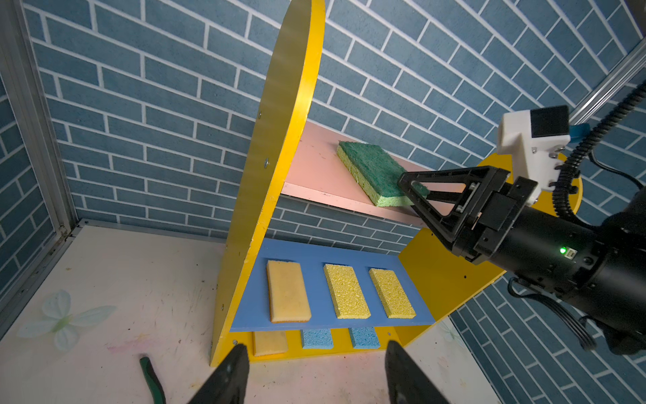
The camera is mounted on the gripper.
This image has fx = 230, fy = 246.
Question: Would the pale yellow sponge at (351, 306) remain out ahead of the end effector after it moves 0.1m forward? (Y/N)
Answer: Y

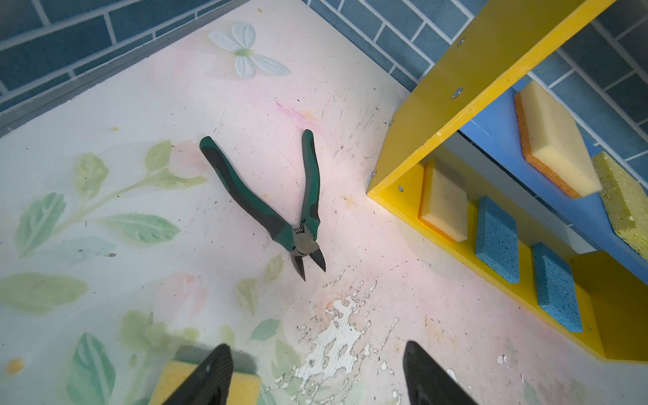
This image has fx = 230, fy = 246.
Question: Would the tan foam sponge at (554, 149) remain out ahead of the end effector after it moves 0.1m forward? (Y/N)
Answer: Y

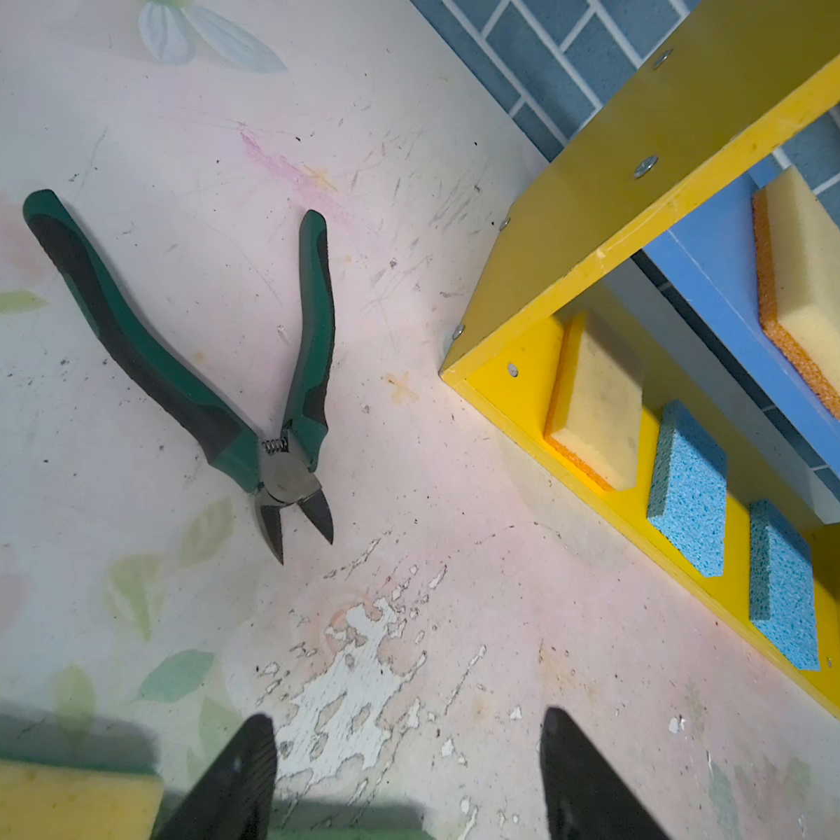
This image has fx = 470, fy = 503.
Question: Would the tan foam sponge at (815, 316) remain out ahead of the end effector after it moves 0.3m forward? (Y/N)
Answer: N

